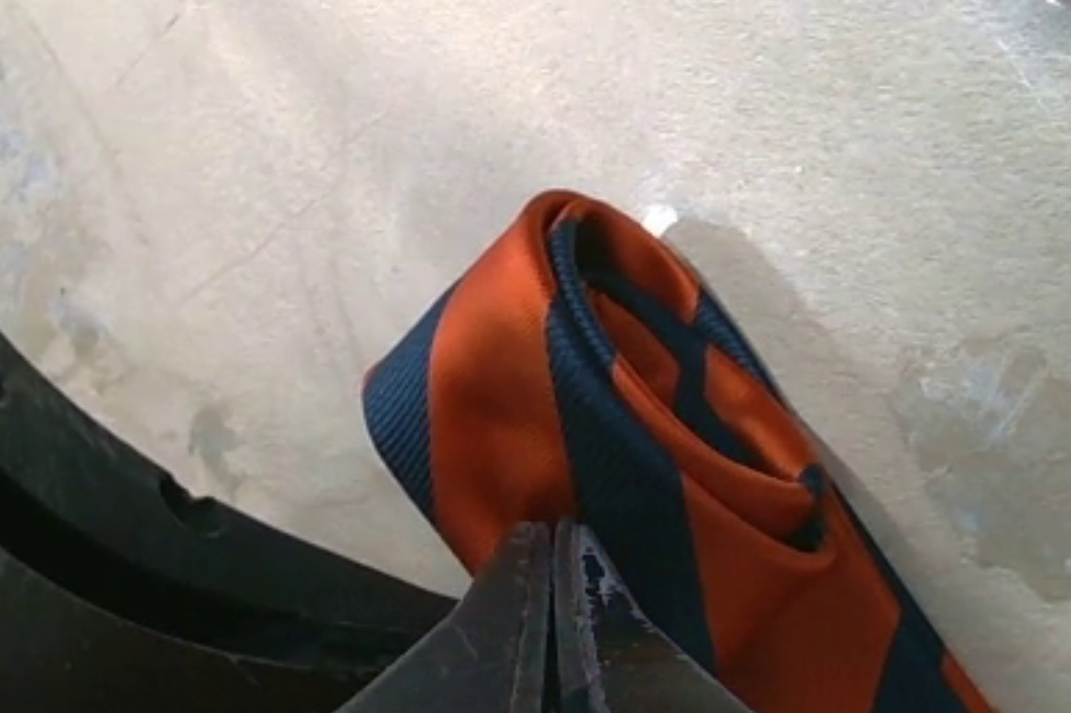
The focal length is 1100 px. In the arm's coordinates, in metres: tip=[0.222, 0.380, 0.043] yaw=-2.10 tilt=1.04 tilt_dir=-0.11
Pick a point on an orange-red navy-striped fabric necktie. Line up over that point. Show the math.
Orange-red navy-striped fabric necktie: at (575, 384)
Going straight down, the gripper lands at: (552, 547)
Offset right in the image ≈ 0.009 m
Offset up in the image ≈ 0.022 m
Image right, in the arm's axes = (cos(yaw), sin(yaw)) = (cos(-2.10), sin(-2.10)) = (-0.505, -0.863)
Image up, in the arm's axes = (-sin(yaw), cos(yaw)) = (0.863, -0.505)
Move = offset right × image right + offset up × image up = 0.009 × (-0.505, -0.863) + 0.022 × (0.863, -0.505) = (0.014, -0.019) m
Goal = tip + move = (0.222, 0.380) + (0.014, -0.019) = (0.236, 0.361) m
Length of the move = √(0.014² + (-0.019)²) = 0.024 m
Lined up to begin with (within 0.02 m)? 0.024 ≥ 0.02, so no
